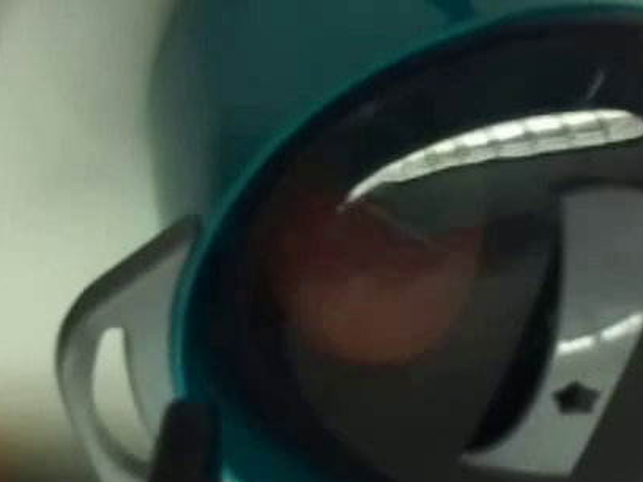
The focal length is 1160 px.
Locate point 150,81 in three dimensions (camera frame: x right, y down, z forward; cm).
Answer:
(-3.6, -3.3, 24.1)

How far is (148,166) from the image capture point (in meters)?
0.25

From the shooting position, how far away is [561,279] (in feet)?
0.59

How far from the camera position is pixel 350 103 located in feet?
0.52

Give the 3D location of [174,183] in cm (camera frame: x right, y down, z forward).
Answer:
(-2.7, -1.0, 21.0)

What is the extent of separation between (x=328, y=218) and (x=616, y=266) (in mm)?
46

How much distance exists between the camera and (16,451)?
297 mm

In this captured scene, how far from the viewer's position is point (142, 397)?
187mm

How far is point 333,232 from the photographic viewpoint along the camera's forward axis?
0.17m

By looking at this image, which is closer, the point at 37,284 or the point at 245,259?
the point at 245,259

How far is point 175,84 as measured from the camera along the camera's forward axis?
216 mm

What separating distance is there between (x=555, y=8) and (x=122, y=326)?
0.08 m

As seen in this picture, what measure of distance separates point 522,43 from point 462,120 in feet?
0.04

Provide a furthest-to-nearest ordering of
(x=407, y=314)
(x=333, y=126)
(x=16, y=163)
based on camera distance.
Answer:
(x=16, y=163), (x=407, y=314), (x=333, y=126)

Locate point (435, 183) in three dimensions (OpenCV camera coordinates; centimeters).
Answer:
(1.6, -0.8, 16.8)

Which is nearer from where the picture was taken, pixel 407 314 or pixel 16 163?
pixel 407 314

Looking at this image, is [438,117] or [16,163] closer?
[438,117]

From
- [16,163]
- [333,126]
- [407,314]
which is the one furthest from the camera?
[16,163]

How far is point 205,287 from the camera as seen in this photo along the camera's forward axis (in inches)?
6.92

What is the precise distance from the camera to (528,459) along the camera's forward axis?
204 millimetres

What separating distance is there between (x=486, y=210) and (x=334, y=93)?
0.099 ft

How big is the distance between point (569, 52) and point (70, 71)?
0.12 m

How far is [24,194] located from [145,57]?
0.04m
